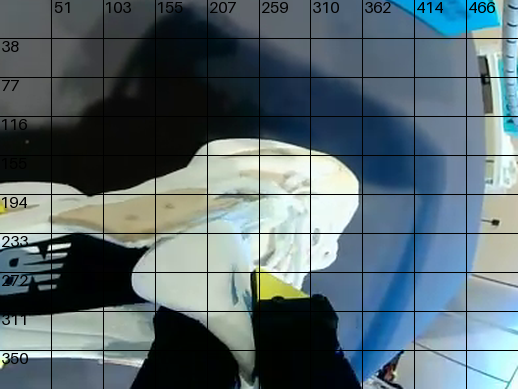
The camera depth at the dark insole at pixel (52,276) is thirteen centimetres.
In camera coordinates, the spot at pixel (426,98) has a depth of thirty-seven centimetres.
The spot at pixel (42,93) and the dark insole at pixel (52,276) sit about twelve centimetres from each other.
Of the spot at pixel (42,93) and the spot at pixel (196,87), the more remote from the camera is the spot at pixel (196,87).
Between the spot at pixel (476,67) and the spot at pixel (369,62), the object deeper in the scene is the spot at pixel (476,67).
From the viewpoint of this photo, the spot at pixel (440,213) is forty-four centimetres away.
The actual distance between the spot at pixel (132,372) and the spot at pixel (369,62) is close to forty-one centimetres.
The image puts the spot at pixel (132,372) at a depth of twenty centimetres.
